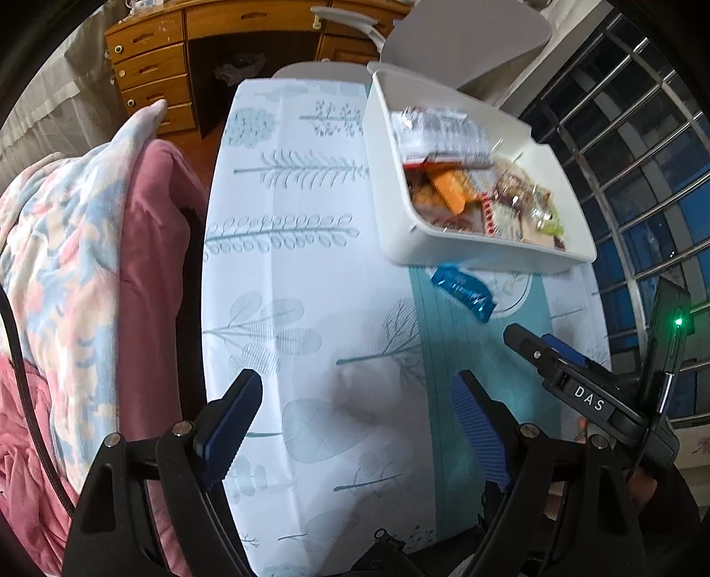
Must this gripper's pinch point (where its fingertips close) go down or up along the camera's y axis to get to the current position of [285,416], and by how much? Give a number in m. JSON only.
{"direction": "down", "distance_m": 0.063}

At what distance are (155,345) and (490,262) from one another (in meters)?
0.522

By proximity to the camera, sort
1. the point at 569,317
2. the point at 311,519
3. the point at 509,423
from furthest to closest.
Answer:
the point at 569,317
the point at 311,519
the point at 509,423

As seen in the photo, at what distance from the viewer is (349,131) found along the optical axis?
0.315 meters

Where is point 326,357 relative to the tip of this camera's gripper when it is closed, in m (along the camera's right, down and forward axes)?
(-0.023, 0.015, 0.105)

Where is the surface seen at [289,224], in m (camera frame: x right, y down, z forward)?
(-0.064, -0.077, 0.259)

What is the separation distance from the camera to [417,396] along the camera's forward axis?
247 millimetres

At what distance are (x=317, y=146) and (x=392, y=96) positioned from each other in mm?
128

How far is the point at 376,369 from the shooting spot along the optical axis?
0.799ft

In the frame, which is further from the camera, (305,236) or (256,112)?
(256,112)

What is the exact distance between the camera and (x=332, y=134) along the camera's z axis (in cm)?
30.6

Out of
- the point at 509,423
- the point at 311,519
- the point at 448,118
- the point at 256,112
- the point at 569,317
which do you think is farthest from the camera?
the point at 569,317

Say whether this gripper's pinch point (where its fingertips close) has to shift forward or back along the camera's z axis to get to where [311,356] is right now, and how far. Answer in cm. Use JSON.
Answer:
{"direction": "forward", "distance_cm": 10.2}

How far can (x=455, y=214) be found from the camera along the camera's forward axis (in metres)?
0.255

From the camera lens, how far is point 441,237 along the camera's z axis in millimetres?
203

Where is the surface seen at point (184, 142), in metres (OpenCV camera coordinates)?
(-0.789, -0.745, 0.937)

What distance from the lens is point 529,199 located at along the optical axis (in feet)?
0.865

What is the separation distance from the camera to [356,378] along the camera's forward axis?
237 millimetres

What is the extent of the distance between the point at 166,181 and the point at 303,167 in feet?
1.119

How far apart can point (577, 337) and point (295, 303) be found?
1.429 ft

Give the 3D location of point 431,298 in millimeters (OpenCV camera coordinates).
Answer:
(81, -3, 277)

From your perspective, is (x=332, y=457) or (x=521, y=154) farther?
(x=521, y=154)

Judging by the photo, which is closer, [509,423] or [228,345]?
[509,423]

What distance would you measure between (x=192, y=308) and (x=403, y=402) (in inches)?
21.01

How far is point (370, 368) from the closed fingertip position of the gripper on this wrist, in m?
0.116

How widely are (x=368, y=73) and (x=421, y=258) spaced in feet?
2.746

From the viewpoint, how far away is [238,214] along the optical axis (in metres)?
0.249
